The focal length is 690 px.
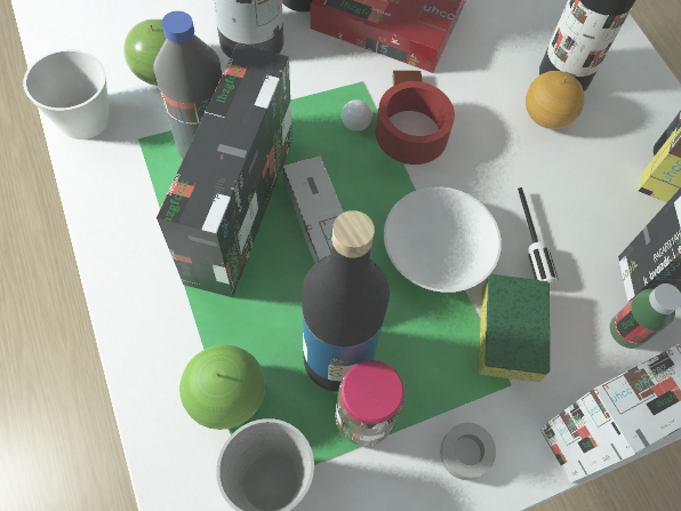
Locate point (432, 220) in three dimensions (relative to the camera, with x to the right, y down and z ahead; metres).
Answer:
(0.113, -0.044, 0.844)

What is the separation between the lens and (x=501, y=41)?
0.988m

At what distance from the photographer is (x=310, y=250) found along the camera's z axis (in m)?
0.823

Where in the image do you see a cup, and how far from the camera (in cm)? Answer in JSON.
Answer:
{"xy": [70, 88], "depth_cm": 88.8}

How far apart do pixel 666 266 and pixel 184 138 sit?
0.563 metres

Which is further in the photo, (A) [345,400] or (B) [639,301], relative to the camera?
(B) [639,301]

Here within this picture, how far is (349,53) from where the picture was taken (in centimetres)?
96.4

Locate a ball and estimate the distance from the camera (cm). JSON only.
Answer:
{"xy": [357, 114], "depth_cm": 87.1}

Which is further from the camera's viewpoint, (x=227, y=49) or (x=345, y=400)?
(x=227, y=49)

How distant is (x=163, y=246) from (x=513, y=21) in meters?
0.601

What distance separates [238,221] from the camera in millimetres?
724

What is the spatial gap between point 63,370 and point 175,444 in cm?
91.0

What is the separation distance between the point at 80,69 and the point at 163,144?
0.132 m

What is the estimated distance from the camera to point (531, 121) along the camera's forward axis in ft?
3.039

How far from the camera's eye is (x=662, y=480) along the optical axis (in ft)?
4.805

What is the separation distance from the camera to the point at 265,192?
0.818m

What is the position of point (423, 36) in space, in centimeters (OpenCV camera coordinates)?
(11.2, -29.6, 92.2)

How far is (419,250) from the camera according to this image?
826 mm

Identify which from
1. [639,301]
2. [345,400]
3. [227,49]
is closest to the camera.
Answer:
[345,400]
